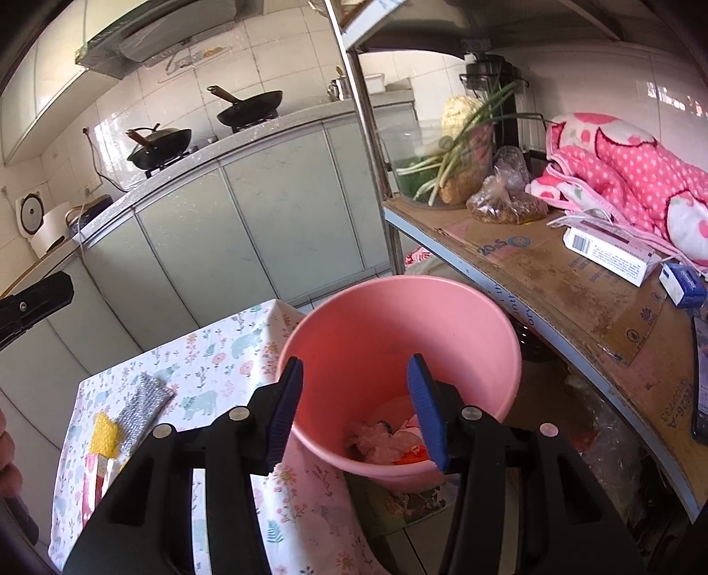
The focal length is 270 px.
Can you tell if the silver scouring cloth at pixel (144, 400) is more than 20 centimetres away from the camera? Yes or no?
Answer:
yes
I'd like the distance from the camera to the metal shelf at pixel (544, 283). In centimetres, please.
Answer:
I'd say 23.7 centimetres.
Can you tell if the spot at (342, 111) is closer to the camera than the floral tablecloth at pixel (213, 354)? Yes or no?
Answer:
no
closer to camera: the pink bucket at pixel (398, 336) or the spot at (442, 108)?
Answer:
The pink bucket at pixel (398, 336) is in front.
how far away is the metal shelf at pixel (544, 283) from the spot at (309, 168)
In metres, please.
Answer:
Estimated: 0.879 metres.
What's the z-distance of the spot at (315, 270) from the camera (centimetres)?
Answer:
Around 112.6 centimetres.
